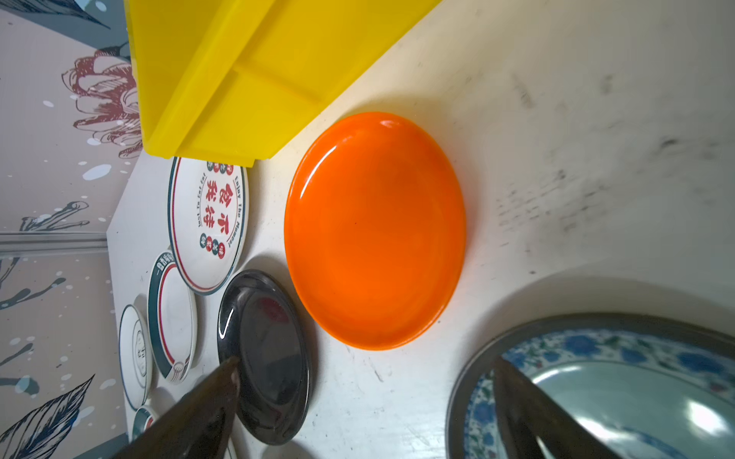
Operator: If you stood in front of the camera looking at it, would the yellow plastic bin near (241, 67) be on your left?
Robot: No
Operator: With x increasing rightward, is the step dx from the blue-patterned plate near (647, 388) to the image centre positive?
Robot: No
